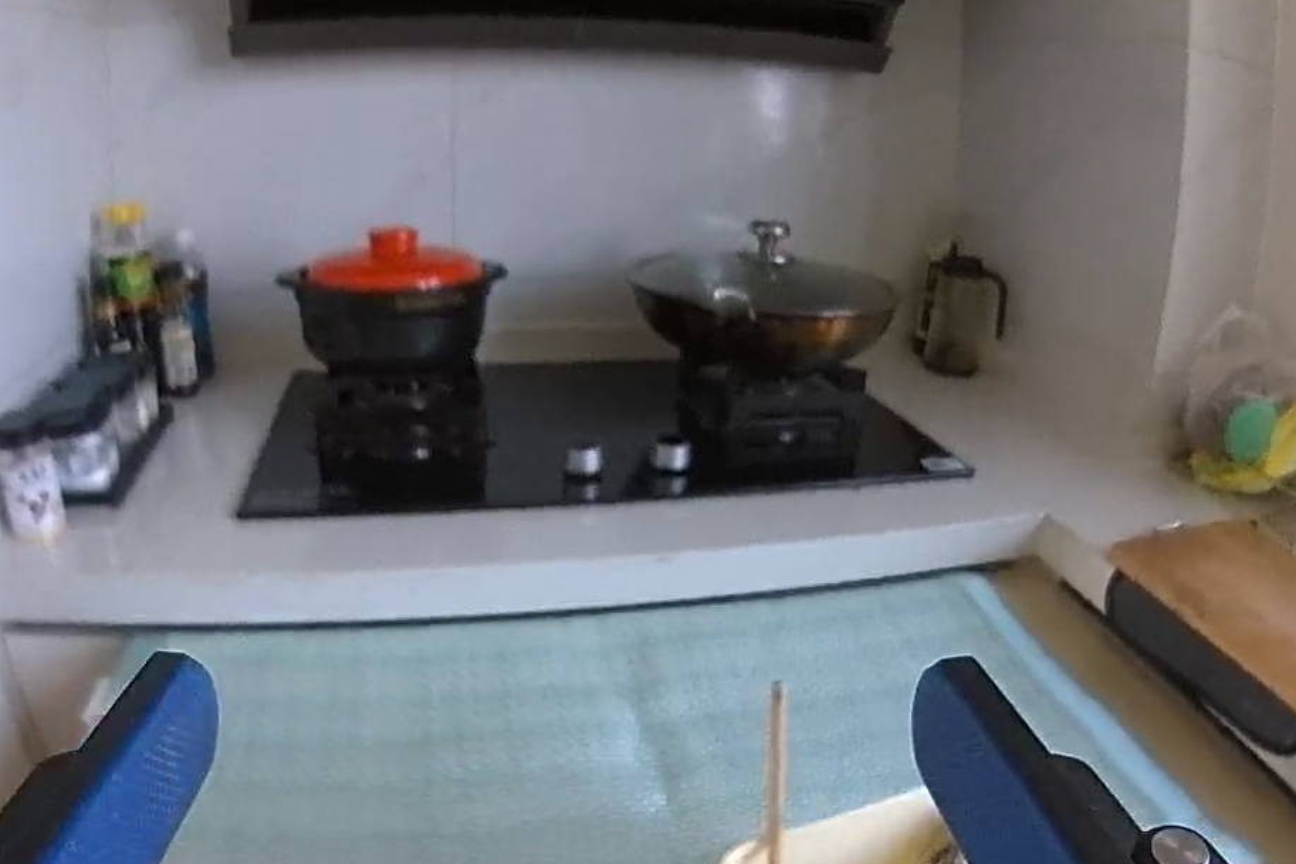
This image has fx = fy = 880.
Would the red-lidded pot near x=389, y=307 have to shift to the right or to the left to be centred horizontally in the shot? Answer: Right.
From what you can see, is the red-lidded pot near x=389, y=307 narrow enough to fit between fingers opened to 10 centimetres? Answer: No.
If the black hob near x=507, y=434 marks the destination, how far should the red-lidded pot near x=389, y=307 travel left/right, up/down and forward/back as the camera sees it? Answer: Right by 11.3 centimetres, down by 12.9 centimetres, forward by 9.4 centimetres.
